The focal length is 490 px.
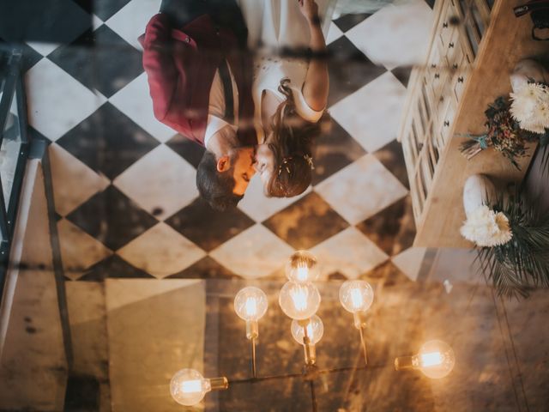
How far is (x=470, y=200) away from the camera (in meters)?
2.28

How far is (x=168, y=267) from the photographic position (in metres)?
2.82

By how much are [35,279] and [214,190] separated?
104 cm

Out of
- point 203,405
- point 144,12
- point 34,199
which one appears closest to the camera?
point 144,12

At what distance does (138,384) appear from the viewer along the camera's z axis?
9.55ft

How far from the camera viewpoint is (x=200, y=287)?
9.61 feet

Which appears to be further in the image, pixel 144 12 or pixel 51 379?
pixel 51 379

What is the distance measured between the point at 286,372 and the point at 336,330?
406 mm

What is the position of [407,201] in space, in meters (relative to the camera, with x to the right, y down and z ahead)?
(0.72, -0.03, 2.67)

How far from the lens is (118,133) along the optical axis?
2283 millimetres

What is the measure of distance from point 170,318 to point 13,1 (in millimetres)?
1836

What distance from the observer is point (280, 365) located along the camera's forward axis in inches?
119

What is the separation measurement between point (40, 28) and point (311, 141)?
1.25 m

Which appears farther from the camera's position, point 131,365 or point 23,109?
point 131,365

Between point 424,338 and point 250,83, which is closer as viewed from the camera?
point 250,83

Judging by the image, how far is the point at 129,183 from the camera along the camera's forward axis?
8.04 ft

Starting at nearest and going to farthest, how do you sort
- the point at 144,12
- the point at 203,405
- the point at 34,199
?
the point at 144,12, the point at 34,199, the point at 203,405

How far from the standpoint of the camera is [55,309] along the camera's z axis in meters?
2.73

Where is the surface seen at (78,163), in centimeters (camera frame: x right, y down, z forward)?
(-95, -21, 238)

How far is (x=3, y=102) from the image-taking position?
6.89ft

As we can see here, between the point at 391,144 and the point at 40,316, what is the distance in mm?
2032

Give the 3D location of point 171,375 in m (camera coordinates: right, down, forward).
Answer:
(-0.61, 1.00, 2.92)

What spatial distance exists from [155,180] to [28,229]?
2.21 ft
